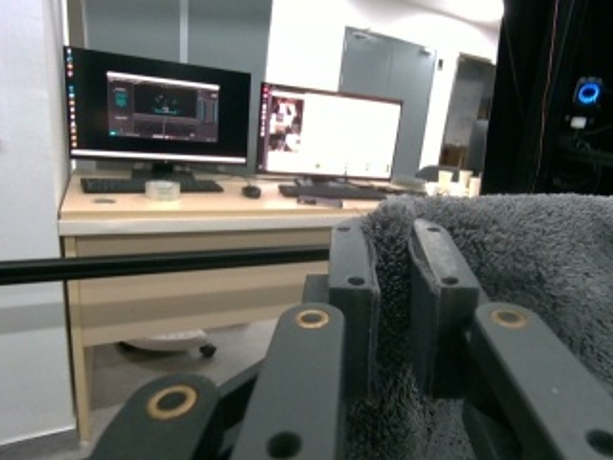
Which is farther away in this picture, the spot at pixel 217,361 or the spot at pixel 608,181? Answer in a sentence.
Answer:
In terms of distance to the camera, between the spot at pixel 217,361 and the spot at pixel 608,181 the larger belongs to the spot at pixel 217,361.
farther from camera: the spot at pixel 328,163 or the spot at pixel 315,267? Answer in a sentence.
Answer:
Out of the spot at pixel 328,163 and the spot at pixel 315,267, the one further from the camera is the spot at pixel 328,163.
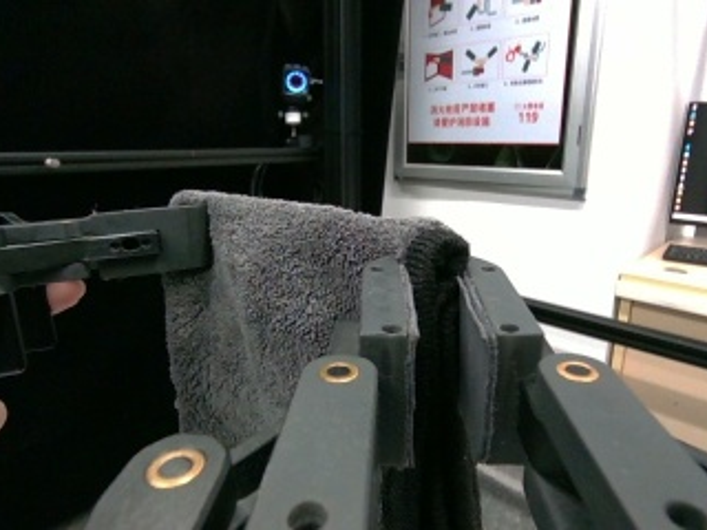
Which is farther away in this picture, the spot at pixel 301,281 or the spot at pixel 520,281? Answer in a sentence.
Answer:
In terms of distance to the camera, between the spot at pixel 301,281 and the spot at pixel 520,281 the larger belongs to the spot at pixel 520,281.
farther from camera: the spot at pixel 396,394 or the spot at pixel 502,182? Answer in a sentence.
Answer:
Out of the spot at pixel 396,394 and the spot at pixel 502,182, the one further from the camera is the spot at pixel 502,182.
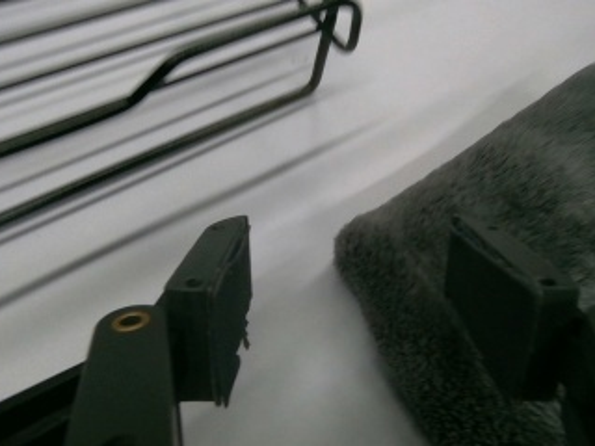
Which is farther away in this picture, the spot at pixel 66,205 or the spot at pixel 211,342? Answer in a sentence.
Answer:
In terms of distance to the camera, between the spot at pixel 66,205 and the spot at pixel 211,342 the larger belongs to the spot at pixel 66,205.
farther from camera: the spot at pixel 339,270 or the spot at pixel 370,99? Answer in a sentence.
Answer:
Out of the spot at pixel 339,270 and the spot at pixel 370,99, the one further from the camera is the spot at pixel 370,99.
